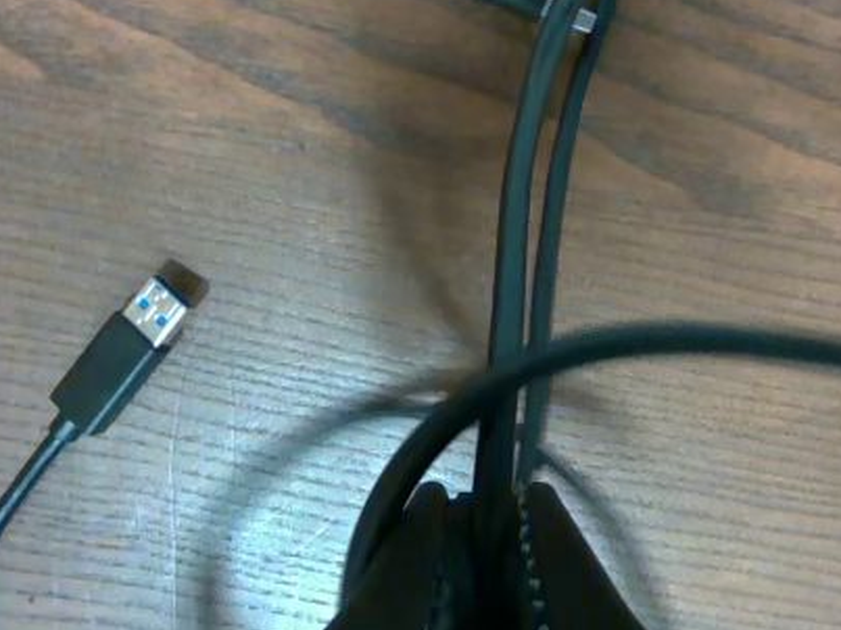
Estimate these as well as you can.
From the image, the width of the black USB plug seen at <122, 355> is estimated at sixteen millimetres.
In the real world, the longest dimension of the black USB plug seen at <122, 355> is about forty-seven millimetres.
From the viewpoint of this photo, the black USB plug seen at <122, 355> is one hundred sixty-three millimetres away.
